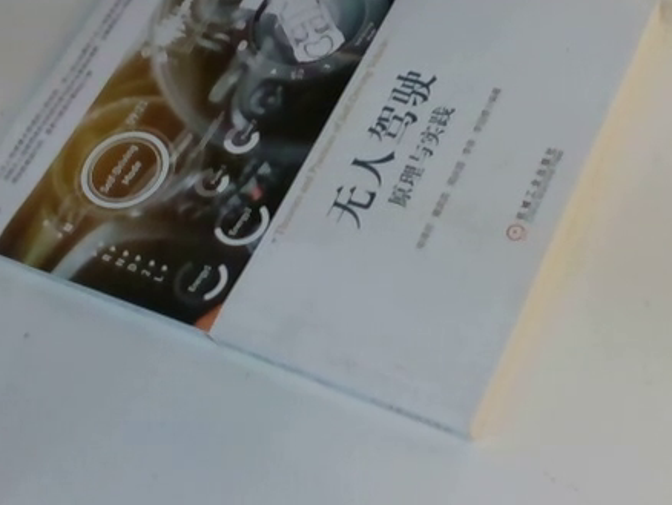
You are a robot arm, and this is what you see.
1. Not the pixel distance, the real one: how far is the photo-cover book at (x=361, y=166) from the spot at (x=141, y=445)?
13.2 centimeters
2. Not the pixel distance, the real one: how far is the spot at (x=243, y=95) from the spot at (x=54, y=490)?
17.3 centimeters
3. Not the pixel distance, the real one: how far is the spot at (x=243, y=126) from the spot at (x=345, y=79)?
4.6 centimeters
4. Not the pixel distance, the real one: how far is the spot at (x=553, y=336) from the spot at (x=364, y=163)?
10.2 centimeters
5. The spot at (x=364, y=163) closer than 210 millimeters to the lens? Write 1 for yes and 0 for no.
0
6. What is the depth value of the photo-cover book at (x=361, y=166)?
36.1 centimeters
